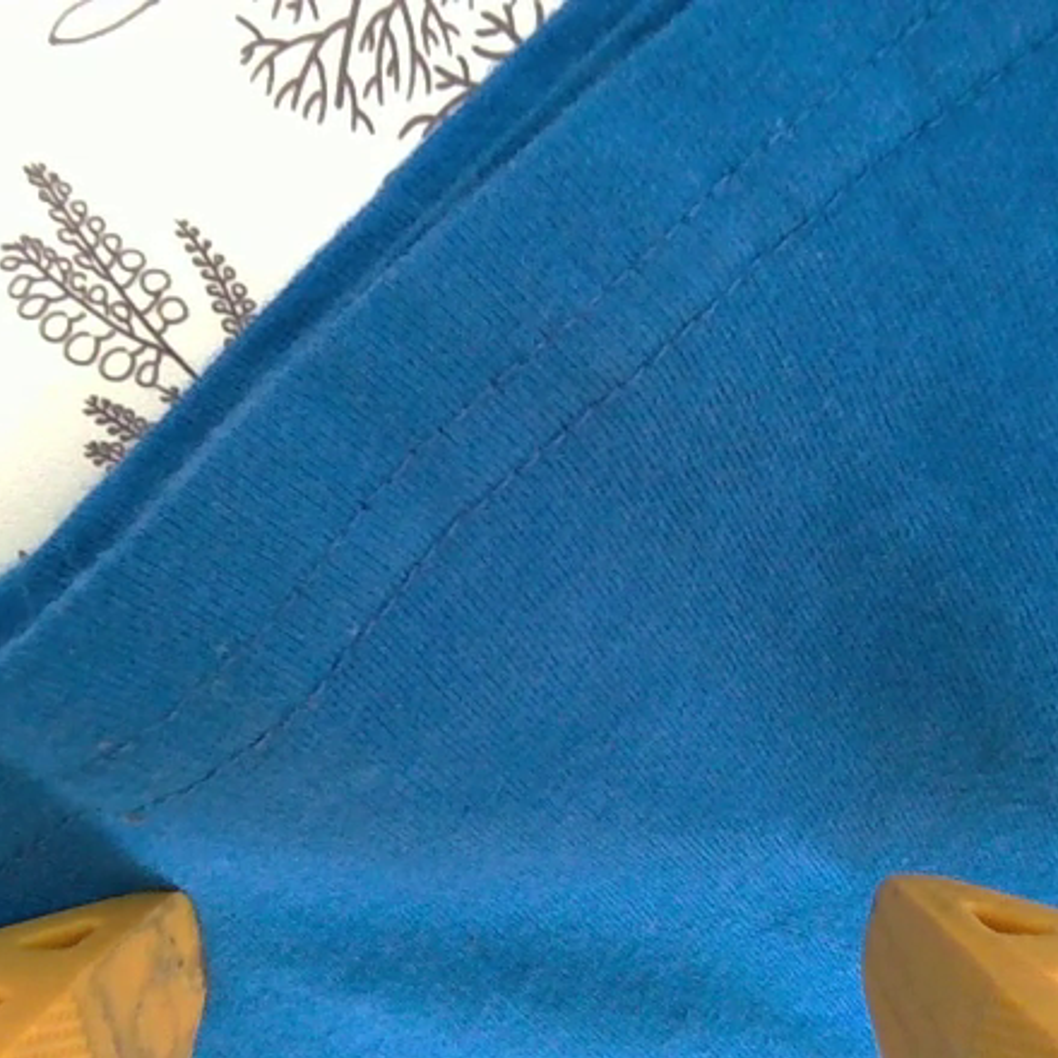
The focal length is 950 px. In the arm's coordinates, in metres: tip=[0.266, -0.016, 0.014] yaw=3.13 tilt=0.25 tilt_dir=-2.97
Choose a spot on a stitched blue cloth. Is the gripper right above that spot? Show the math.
Stitched blue cloth: at (712, 482)
Going straight down, the gripper lands at: (520, 908)
Gap right in the picture ≈ 0.017 m
Gap up in the picture ≈ 0.044 m
Picture right, in the arm's axes = (cos(yaw), sin(yaw)) = (cos(3.13), sin(3.13)) = (-1.000, 0.012)
Picture up, in the arm's axes = (-sin(yaw), cos(yaw)) = (-0.012, -1.000)
Move = gap right × picture right + gap up × picture up = 0.017 × (-1.000, 0.012) + 0.044 × (-0.012, -1.000) = (-0.018, -0.044) m
Goal = tip + move = (0.266, -0.016) + (-0.018, -0.044) = (0.248, -0.060) m
Length of the move = √((-0.018)² + (-0.044)²) = 0.048 m
Lined up (within 0.02 m)? 0.048 ≥ 0.02, so no
